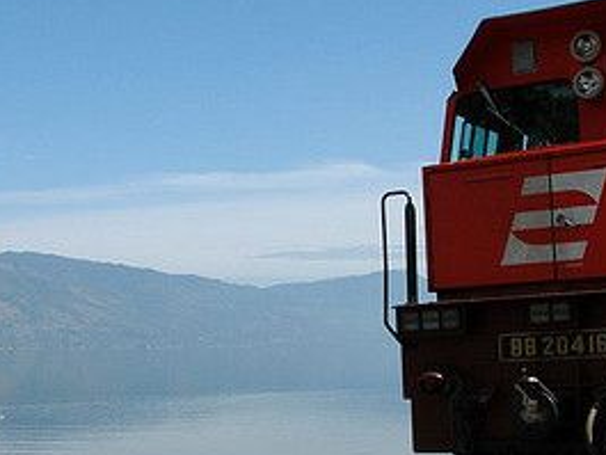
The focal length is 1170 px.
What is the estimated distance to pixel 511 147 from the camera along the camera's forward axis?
9.72 m

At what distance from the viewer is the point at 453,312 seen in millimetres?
8964

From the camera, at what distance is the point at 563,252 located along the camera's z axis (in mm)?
8761

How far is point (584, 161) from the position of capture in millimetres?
8644

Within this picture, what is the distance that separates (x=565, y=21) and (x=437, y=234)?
6.53 feet

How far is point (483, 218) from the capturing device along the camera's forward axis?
9080mm

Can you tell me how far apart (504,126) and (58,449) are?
100ft

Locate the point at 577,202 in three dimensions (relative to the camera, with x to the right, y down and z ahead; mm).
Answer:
(2042, -187, 8688)

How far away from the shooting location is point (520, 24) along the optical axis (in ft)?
31.6

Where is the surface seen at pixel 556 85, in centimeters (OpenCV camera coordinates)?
(206, -114, 952)

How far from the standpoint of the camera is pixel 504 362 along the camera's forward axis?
8855mm

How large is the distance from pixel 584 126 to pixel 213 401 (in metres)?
57.6

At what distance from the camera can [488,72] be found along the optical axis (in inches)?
388

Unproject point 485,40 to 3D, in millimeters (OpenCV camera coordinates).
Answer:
(1525, -1554, 9829)

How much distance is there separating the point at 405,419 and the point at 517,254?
3542cm

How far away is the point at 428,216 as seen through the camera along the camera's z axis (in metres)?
9.29
